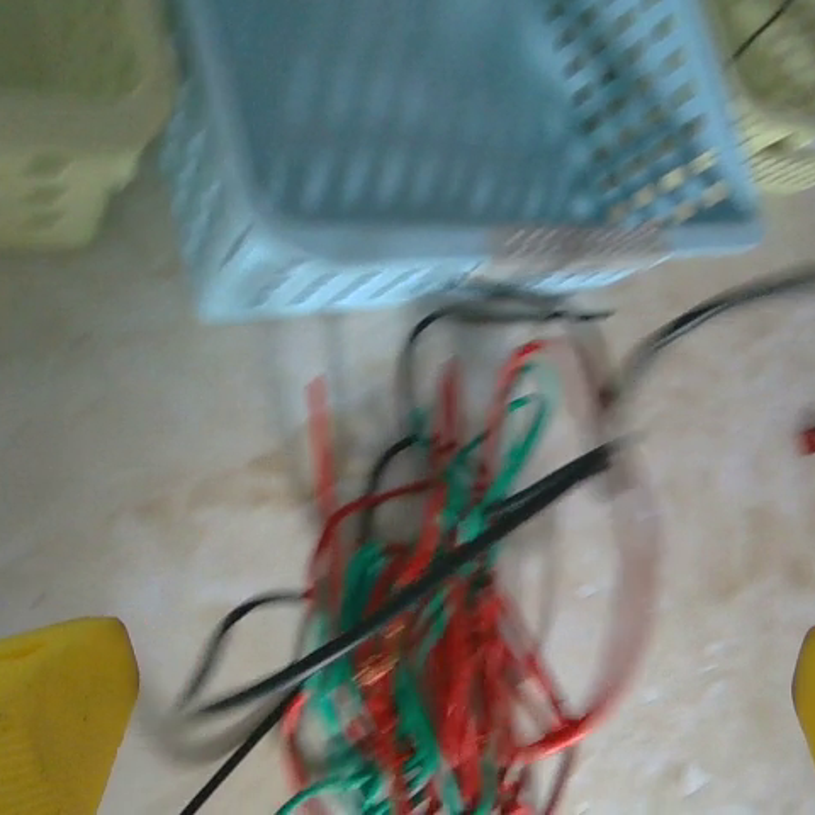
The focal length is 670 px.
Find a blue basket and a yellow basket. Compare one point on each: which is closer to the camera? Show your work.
Blue basket: at (365, 151), depth ~ 26.4 cm
Yellow basket: at (26, 114), depth ~ 12.5 cm
Depths: 12.5 < 26.4
Closer to the camera: yellow basket
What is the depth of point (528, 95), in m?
0.323
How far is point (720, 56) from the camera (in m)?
0.270
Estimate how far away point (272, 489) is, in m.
0.218
